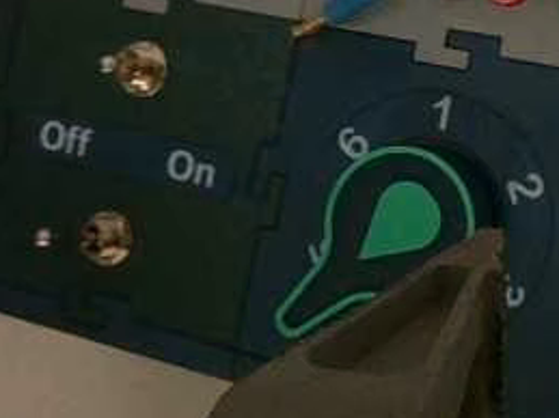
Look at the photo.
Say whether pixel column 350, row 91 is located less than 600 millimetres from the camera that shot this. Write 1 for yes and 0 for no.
1
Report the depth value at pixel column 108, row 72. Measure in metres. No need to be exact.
Pixel column 108, row 72 lies at roughly 0.30 metres from the camera.
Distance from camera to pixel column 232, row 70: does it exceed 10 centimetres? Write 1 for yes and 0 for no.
1
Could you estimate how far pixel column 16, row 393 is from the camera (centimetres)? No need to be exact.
From the lens, pixel column 16, row 393 is about 44 centimetres away.
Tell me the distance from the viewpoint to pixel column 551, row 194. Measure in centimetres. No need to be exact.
The range from the camera to pixel column 551, row 194 is 24 centimetres.
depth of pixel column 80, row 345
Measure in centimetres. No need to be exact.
Seen from the camera, pixel column 80, row 345 lies at a depth of 42 centimetres.
